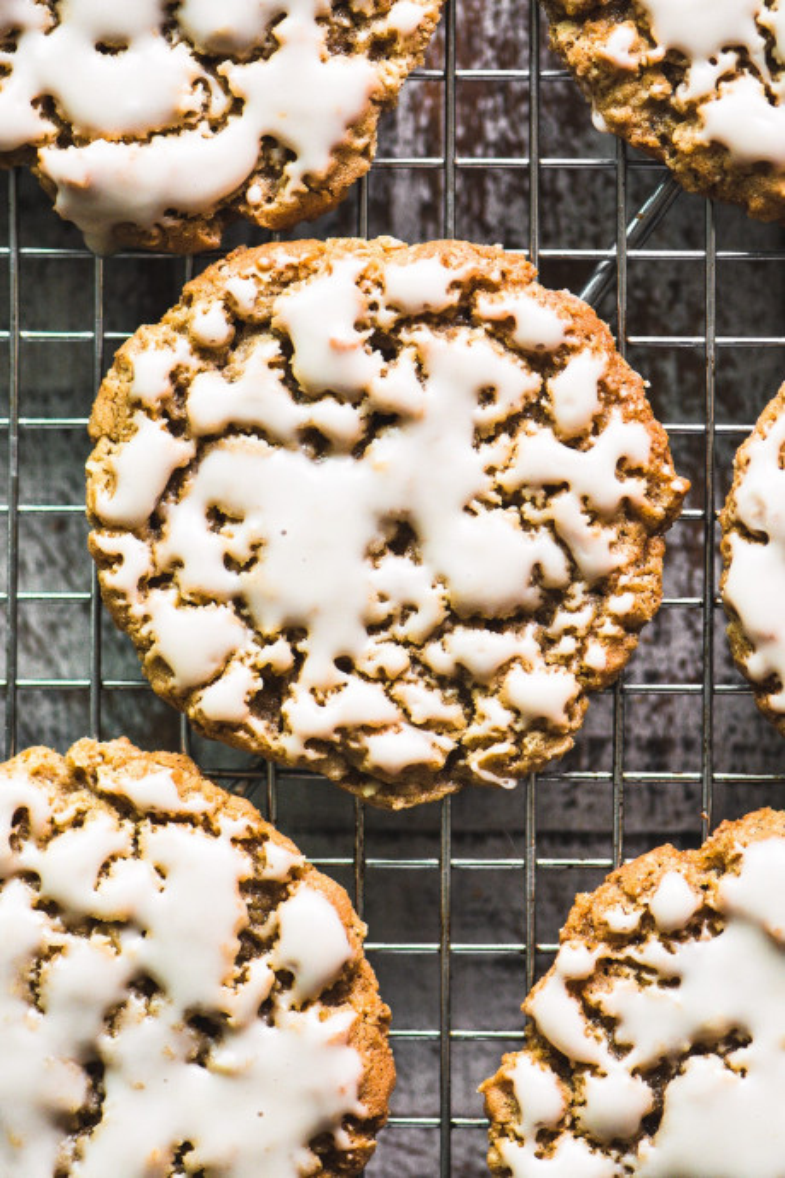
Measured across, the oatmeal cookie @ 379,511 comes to 0.080 m.
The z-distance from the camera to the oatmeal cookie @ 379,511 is 0.279 m.
